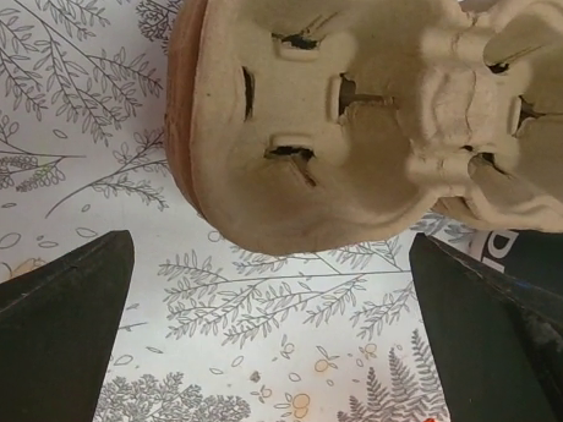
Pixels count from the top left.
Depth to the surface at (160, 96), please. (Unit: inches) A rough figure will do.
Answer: around 8 inches
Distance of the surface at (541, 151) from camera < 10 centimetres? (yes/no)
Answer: no
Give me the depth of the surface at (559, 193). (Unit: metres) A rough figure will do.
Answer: around 0.23 metres
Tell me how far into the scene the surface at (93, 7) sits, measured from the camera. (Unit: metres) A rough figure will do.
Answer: around 0.19 metres
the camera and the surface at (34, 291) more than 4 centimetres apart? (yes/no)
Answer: yes
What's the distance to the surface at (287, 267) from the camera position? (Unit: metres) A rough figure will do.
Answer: around 0.26 metres
